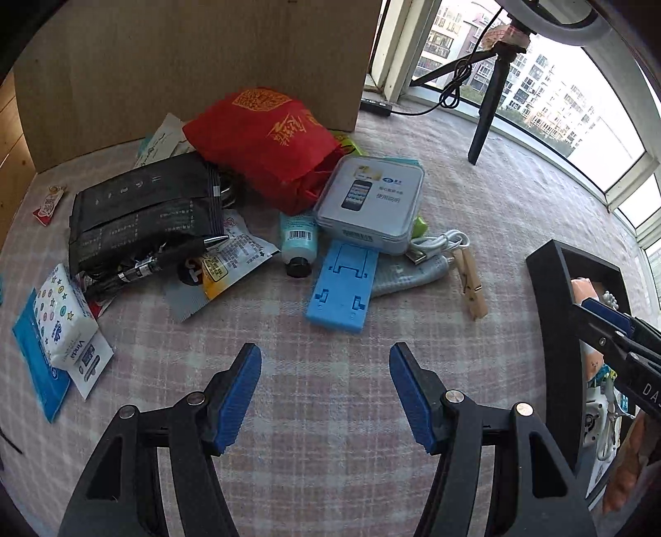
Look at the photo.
Between point <304, 491> and point <311, 259>, what's the distance in metres? Use a full sentence.
Taking depth into account, point <304, 491> and point <311, 259> are 0.159 metres apart.

Report the depth value at point <442, 116>. Report lengths in metres. Use a full sentence.
Relative to the camera, point <442, 116> sits at a depth of 0.318 metres.

need distance point <383, 342> to point <342, 262>
Report lengths in metres. Use a full sentence.
A straight line from point <383, 342> to point <342, 262> would be 0.062 metres long.

Point <483, 276> vs point <383, 342>: is the first one nearer the camera?
no

Say the depth of point <394, 163>. Report lengths in metres. Use a full sentence.
Relative to the camera, point <394, 163> sits at a depth of 0.172 metres.

